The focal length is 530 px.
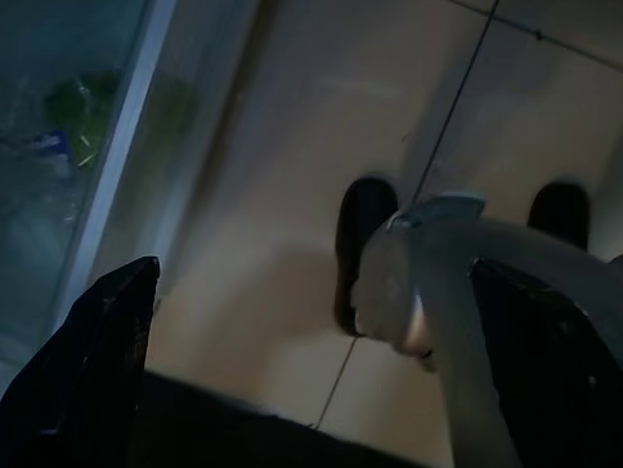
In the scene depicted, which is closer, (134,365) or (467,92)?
(134,365)

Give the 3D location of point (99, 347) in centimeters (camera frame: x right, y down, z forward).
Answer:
(-3.2, 1.7, 7.7)

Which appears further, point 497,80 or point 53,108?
point 497,80

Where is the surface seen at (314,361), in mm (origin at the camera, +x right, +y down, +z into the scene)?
(3, 150, 629)

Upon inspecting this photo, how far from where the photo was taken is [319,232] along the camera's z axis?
0.604 meters

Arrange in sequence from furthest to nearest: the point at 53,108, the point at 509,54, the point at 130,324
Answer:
the point at 509,54 → the point at 53,108 → the point at 130,324

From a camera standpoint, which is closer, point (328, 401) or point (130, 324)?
point (130, 324)

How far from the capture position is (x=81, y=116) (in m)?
0.335

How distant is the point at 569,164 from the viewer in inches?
23.06

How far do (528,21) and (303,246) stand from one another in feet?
1.120

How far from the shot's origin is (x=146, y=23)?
214 mm

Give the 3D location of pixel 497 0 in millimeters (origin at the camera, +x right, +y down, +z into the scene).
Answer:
(195, -245, 550)

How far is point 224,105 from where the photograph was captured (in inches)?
20.50

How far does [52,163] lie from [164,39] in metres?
0.166

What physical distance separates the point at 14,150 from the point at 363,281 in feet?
0.897

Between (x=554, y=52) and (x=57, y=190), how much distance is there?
0.509m

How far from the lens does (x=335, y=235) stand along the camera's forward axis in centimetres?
60.7

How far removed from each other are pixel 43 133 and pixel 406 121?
375mm

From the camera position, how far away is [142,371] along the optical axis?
0.100 meters

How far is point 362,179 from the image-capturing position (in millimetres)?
586

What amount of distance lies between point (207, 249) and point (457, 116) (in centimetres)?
31.0

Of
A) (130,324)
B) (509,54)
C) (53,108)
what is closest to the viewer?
(130,324)

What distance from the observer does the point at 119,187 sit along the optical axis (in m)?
0.237
